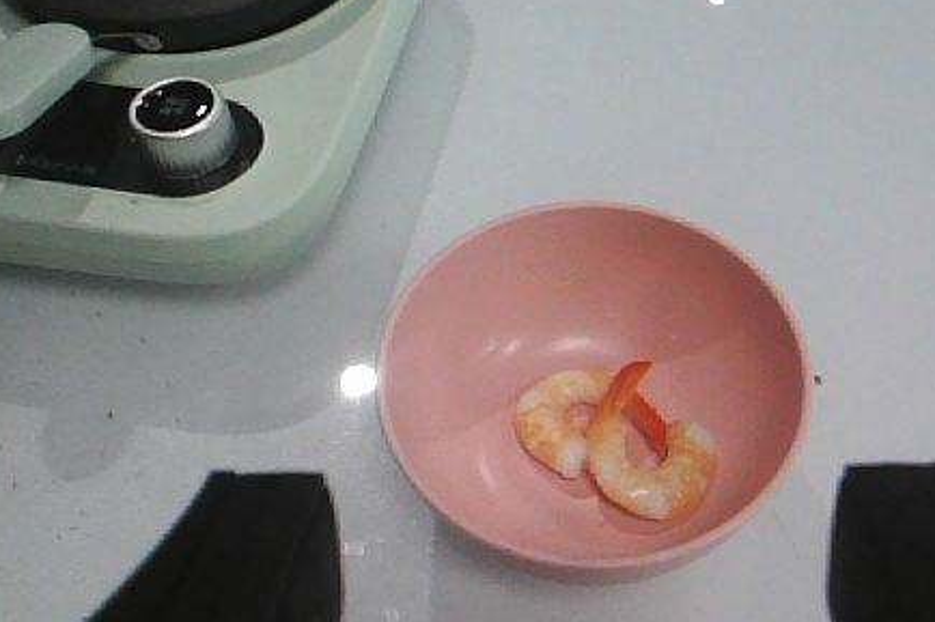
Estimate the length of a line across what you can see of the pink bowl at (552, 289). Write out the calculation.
Real size ≈ 13.1 cm
Opposite edges: (380, 387), (811, 387)
Size in pixels = 811 - 380 = 431 px
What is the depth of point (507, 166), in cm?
45.9
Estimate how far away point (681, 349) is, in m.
0.372
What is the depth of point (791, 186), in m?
0.451
